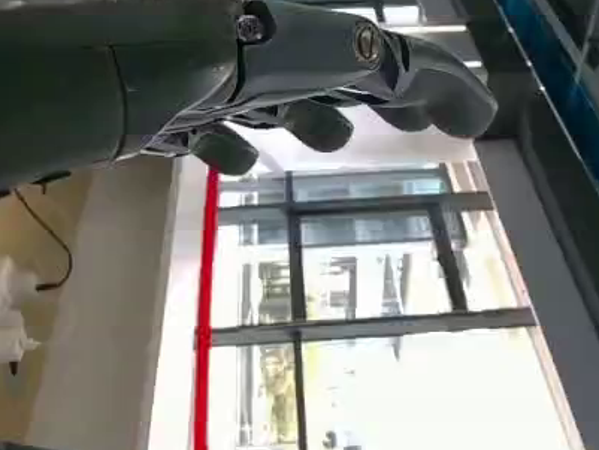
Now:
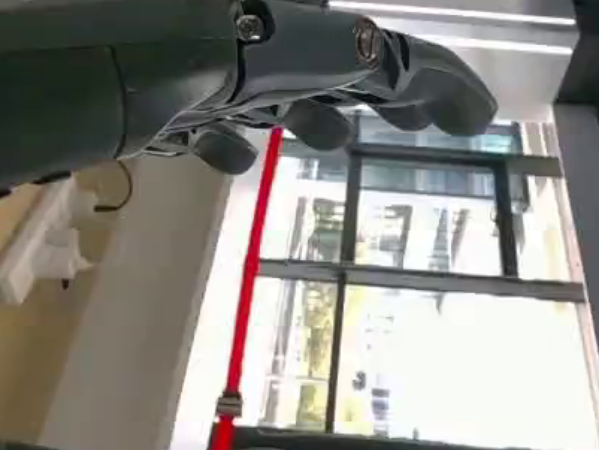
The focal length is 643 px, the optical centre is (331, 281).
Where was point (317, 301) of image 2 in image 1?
[276, 366]
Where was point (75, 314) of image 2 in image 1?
[26, 404]
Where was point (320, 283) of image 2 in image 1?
[276, 346]
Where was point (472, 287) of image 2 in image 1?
[426, 327]
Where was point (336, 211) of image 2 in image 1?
[282, 274]
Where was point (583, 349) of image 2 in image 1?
[543, 373]
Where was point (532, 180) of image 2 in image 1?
[466, 215]
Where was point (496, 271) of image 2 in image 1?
[446, 309]
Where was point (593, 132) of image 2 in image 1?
[516, 163]
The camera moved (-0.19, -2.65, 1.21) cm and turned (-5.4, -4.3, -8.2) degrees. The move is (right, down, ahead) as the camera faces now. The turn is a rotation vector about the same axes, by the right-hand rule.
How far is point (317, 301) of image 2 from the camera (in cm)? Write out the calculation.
In image 1: (276, 366)
Lens distortion: small
Without the rotation = (276, 366) rotated by (5.4, 4.3, 8.2) degrees = (317, 300)
Parallax in y = 300 - 301 = -1 px, too small to triangulate
Depth ≈ 474.6 cm
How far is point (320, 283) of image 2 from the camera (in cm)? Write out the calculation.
In image 1: (276, 346)
Lens distortion: small
Without the rotation = (276, 346) rotated by (5.4, 4.3, 8.2) degrees = (320, 280)
Parallax in y = 280 - 283 = -3 px, too small to triangulate
Depth ≈ 482.4 cm
